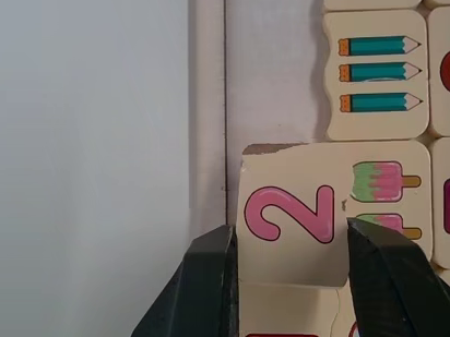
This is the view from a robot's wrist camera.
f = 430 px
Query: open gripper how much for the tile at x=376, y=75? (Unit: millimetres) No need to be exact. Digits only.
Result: 28
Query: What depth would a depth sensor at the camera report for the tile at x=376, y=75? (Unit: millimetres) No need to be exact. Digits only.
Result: 119
